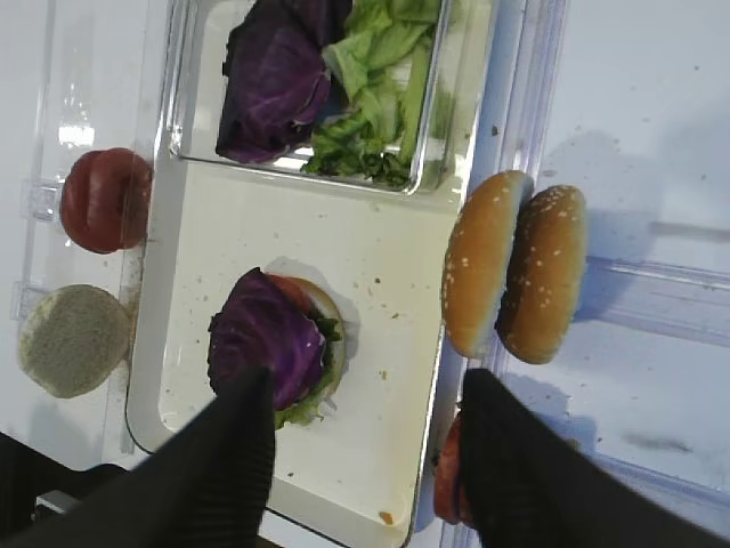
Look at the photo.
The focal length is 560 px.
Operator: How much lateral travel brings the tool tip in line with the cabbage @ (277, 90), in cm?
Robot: Around 5.9 cm to the left.
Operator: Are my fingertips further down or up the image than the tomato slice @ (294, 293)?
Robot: The fingertips are further down in the image.
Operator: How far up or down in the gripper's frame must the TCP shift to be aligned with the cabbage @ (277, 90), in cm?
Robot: The TCP, moving up or down in the gripper's frame to center on the cabbage @ (277, 90), needs to go 3.9 cm up.
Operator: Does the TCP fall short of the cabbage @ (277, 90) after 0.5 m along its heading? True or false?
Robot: false
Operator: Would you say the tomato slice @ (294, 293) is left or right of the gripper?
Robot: Looks like left.
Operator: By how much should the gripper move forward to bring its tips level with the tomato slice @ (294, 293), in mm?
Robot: The tomato slice @ (294, 293) is 239 mm ahead.
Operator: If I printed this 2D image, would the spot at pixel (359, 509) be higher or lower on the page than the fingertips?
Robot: In the 2D image, the spot at pixel (359, 509) appears lower than the fingertips.
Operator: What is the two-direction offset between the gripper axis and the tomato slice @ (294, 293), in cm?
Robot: The gripper should go 4.7 cm to the left and 8.6 cm down.
